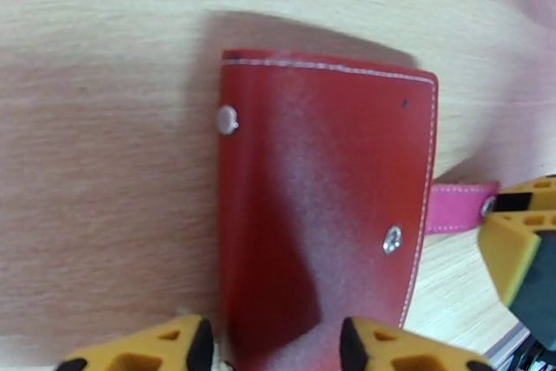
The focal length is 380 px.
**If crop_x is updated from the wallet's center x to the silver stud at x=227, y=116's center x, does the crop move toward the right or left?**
Left.

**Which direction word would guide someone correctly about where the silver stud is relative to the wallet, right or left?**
Left.

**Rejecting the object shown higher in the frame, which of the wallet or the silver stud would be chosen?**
The wallet.

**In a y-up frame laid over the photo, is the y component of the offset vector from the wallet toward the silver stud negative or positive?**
Positive.

